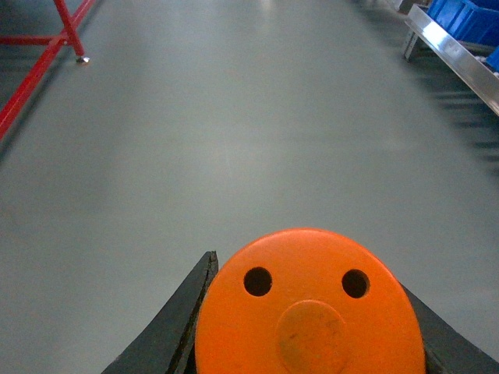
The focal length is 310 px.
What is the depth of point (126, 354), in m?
0.061
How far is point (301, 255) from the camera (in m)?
0.068
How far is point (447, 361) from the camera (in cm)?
6.2
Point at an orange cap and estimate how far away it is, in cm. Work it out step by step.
Position in the image: (304, 301)
Endpoints: (204, 301), (408, 301)
Size in pixels = 408 − 204 = 204 px
True size ≈ 4.4 cm
Depth = focal length × true size ÷ size in pixels = 310 × 4.4 ÷ 204 = 6.7 cm
